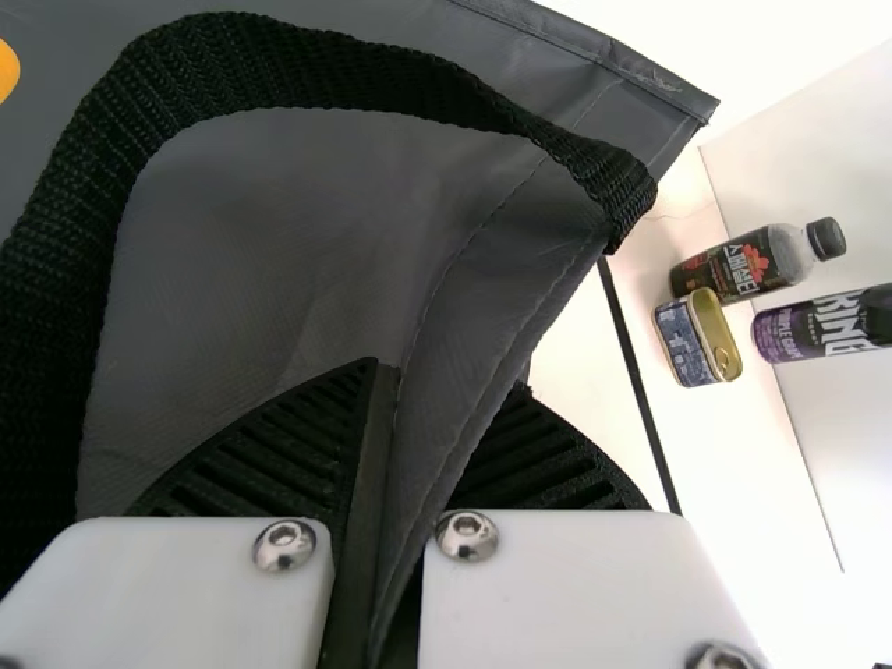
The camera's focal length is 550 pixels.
Say the depth of the bottle at pixel <770, 258>. Report lengths in cm. -> 52.3
The can at pixel <701, 351> less wide than 3.4 cm? Yes or no? -> no
width check, the bottle at pixel <770, 258> vs 3 cm: is it wider
Yes or no? -> yes
Give the 3D distance separating the can at pixel <701, 351> and the bottle at pixel <770, 258>. Report lengths in cm. -> 11.0
How far away from the viewer does the can at pixel <701, 351> sit? Report lengths in cm. -> 54.0
